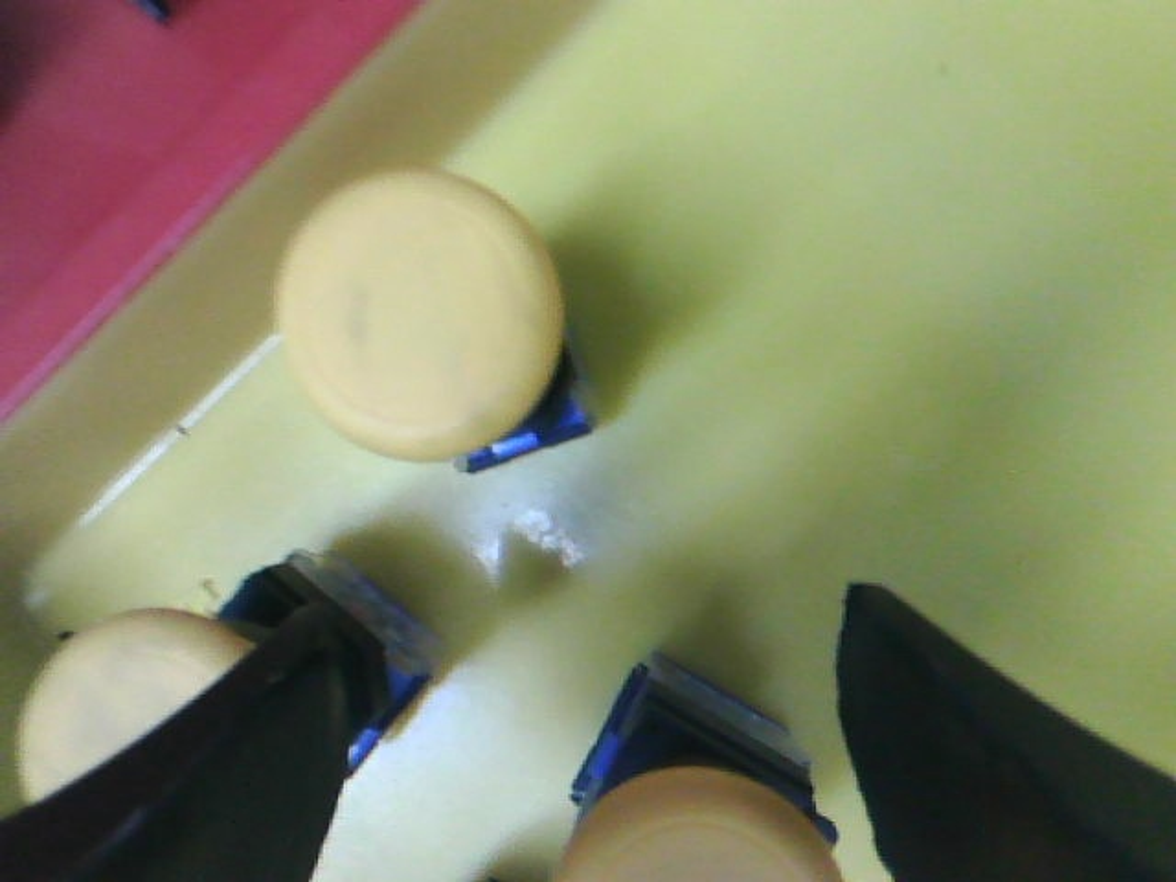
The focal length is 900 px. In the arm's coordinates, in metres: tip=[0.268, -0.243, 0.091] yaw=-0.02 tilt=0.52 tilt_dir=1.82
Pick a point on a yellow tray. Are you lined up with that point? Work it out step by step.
Yellow tray: pixel (864, 237)
Going straight down, the gripper lands at: (652, 620)
Offset right in the image ≈ 0.048 m
Offset up in the image ≈ 0.078 m
Image right, in the arm's axes = (cos(yaw), sin(yaw)) = (cos(-0.02), sin(-0.02)) = (1.000, -0.020)
Image up, in the arm's axes = (-sin(yaw), cos(yaw)) = (0.020, 1.000)
Move = offset right × image right + offset up × image up = 0.048 × (1.000, -0.020) + 0.078 × (0.020, 1.000) = (0.050, 0.077) m
New position = tip + move = (0.268, -0.243) + (0.050, 0.077) = (0.318, -0.166) m
Length of the move = √(0.050² + 0.077²) = 0.092 m
Lined up (within 0.02 m)? 0.092 ≥ 0.02, so no
